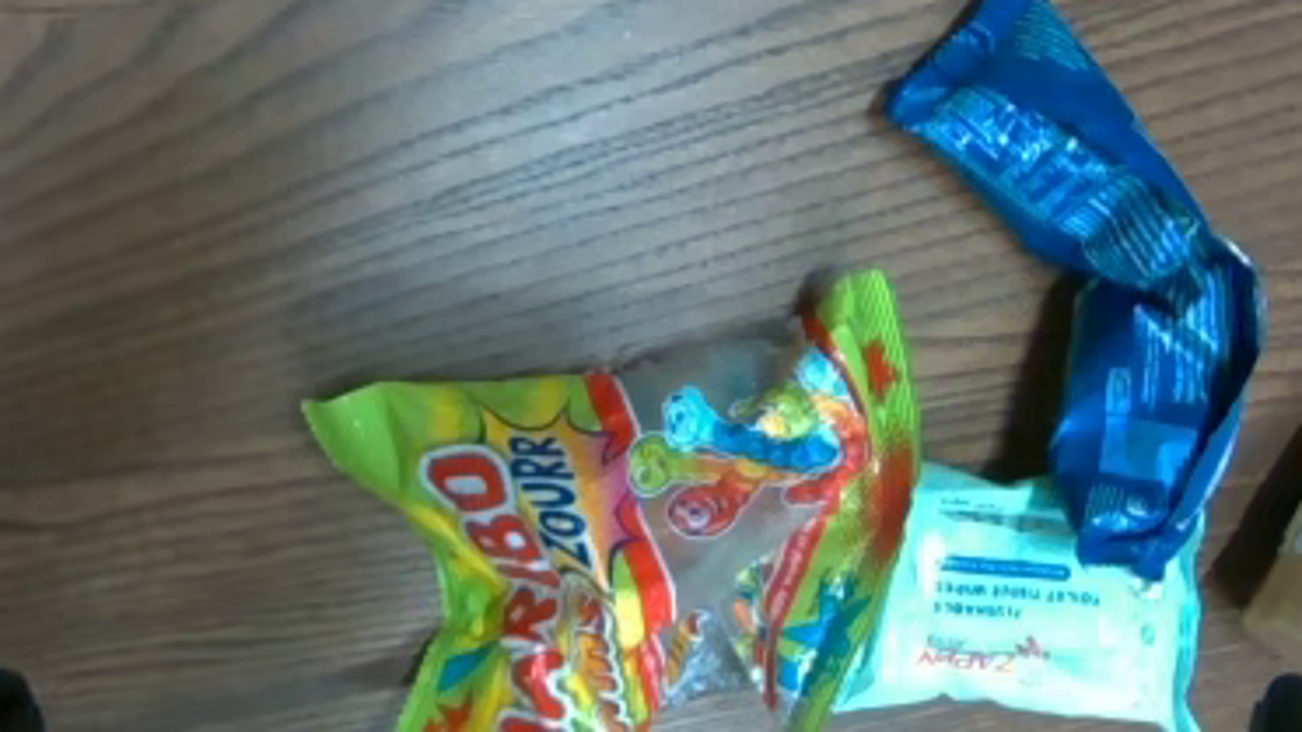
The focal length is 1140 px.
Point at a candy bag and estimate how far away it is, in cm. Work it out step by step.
Location: (1037, 632)
Opposite edges: (1021, 707), (1041, 481)
Apparent size = sqrt((1041 - 1021)^2 + (707 - 481)^2) = 227 px
True size: about 7.0 cm
Distance from the camera = focal length * true size / apparent size = 1140 * 7.0 / 227 = 35.2 cm
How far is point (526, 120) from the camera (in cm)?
32.6
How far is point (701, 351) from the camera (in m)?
0.344
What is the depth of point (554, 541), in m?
0.287
